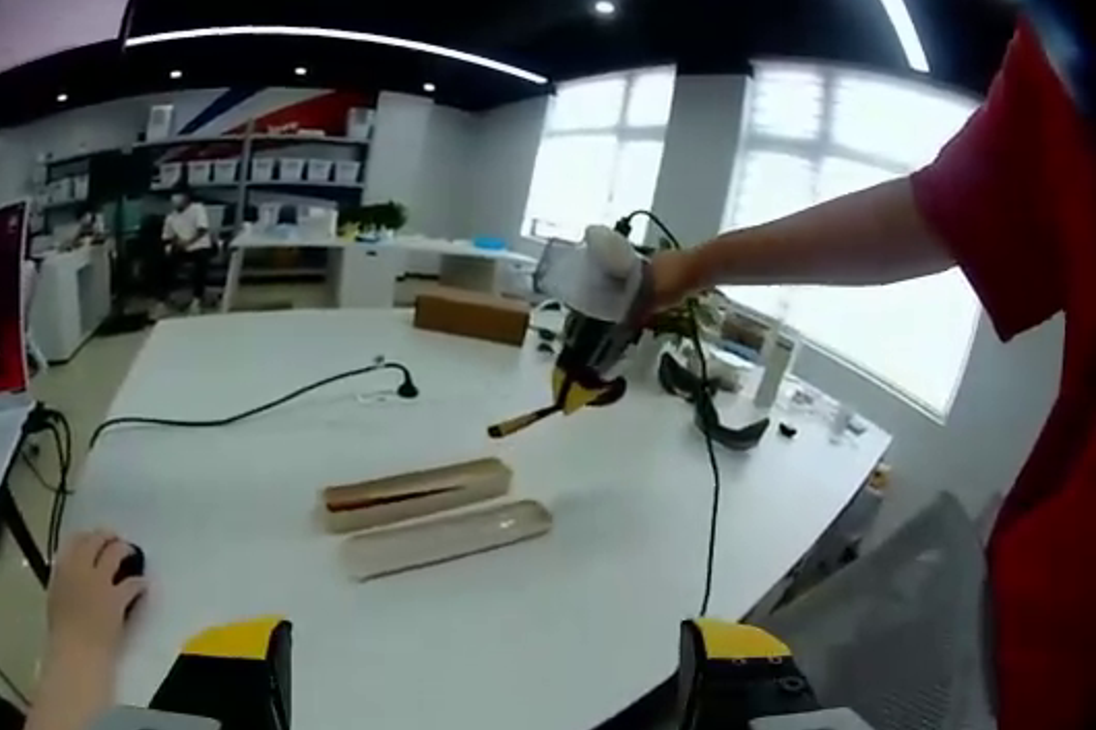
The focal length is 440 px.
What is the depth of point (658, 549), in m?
0.501
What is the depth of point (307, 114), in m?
4.291
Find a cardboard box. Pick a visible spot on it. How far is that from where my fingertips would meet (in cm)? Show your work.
Where the fingertips would meet: at (495, 594), depth: about 12.4 cm
Cardboard box: at (449, 311), depth: about 111.7 cm
Forward = object depth - fingertip depth = 111.7 - 12.4 = 99.3 cm
Right of the fingertips: about -13.8 cm
Down from the fingertips: about -34.9 cm
Straight-line distance = sqrt(forward^2 + right^2 + down^2) = sqrt(99.3^2 + (-13.8)^2 + (-34.9)^2) = 106.2 cm
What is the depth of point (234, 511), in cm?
41.4
